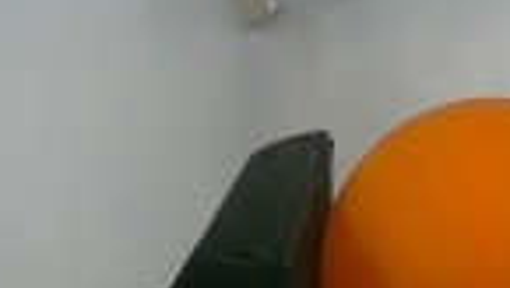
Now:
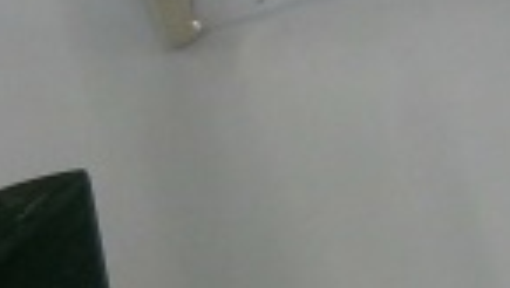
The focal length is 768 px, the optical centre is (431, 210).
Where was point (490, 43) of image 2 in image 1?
out of view
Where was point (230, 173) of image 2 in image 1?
hidden
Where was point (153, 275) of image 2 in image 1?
hidden
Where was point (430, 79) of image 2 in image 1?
out of view
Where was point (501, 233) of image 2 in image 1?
out of view
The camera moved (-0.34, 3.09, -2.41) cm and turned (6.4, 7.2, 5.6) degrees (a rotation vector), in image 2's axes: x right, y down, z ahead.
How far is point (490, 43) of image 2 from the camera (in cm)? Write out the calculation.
In image 1: out of view, so can't triangulate
Estimated depth ≈ 25.8 cm
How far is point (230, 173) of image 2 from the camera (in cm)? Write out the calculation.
In image 1: hidden, so can't triangulate
Estimated depth ≈ 24.9 cm
